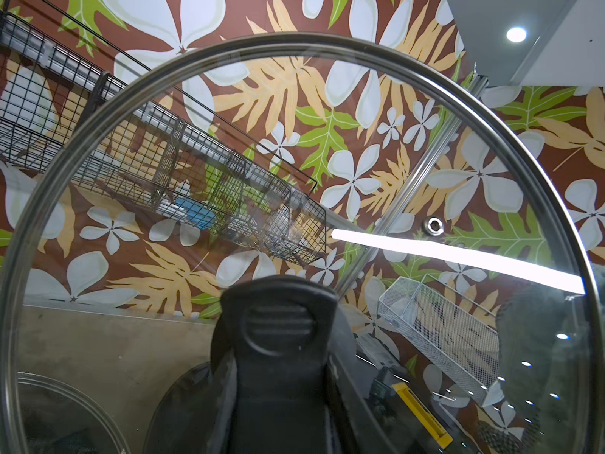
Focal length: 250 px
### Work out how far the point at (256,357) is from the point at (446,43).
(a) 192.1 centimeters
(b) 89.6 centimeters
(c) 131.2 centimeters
(b) 89.6 centimeters

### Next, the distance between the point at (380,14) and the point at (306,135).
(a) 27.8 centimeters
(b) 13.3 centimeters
(a) 27.8 centimeters

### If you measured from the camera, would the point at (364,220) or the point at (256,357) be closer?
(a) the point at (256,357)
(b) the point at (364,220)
(a) the point at (256,357)

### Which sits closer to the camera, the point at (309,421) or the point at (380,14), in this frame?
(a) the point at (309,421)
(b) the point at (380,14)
(a) the point at (309,421)

